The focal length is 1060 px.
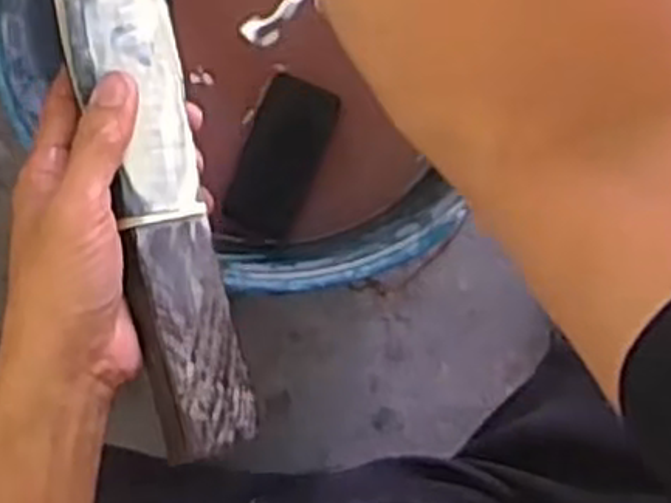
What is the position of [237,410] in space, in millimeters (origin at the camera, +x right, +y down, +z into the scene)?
(-46, 73, 487)

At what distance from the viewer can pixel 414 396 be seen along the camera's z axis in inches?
35.79

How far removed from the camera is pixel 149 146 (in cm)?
47.2

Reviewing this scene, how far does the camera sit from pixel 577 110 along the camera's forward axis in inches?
10.52

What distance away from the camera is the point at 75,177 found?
0.440 m

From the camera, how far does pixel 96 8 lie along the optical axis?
47.2cm

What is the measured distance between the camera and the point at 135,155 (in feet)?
1.531

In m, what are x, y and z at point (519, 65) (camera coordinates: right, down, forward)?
(0.044, -0.046, 0.269)

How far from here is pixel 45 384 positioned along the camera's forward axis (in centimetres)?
44.6

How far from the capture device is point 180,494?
64.3 centimetres

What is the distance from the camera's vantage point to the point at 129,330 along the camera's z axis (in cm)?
47.3
